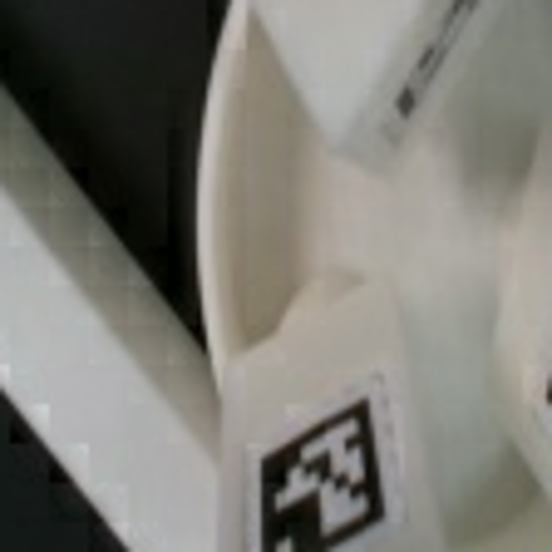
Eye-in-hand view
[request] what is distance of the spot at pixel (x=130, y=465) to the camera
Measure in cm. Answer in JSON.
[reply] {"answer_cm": 17.2}
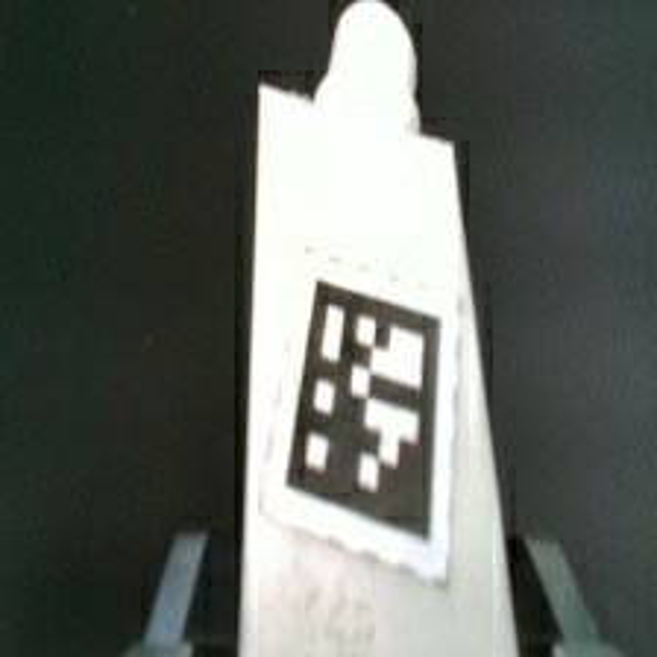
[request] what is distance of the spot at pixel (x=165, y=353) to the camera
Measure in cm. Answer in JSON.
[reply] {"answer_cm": 11.3}
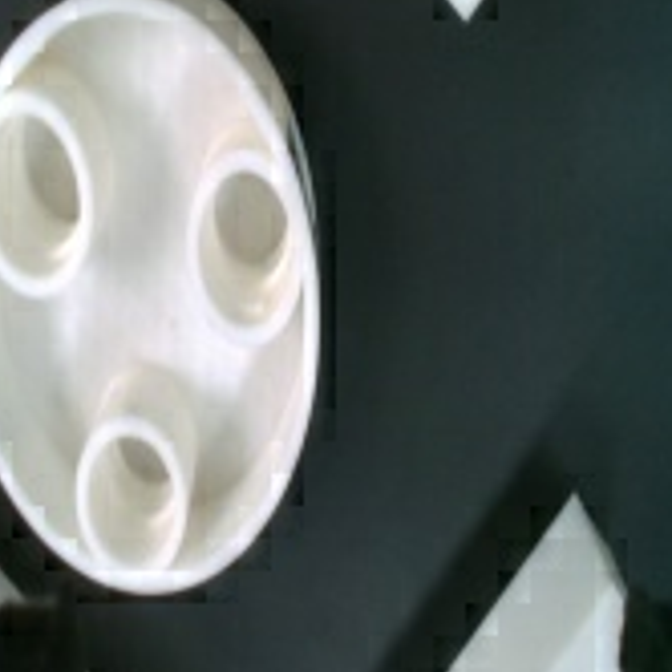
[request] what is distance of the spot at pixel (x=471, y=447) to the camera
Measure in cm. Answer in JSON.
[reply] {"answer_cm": 22.5}
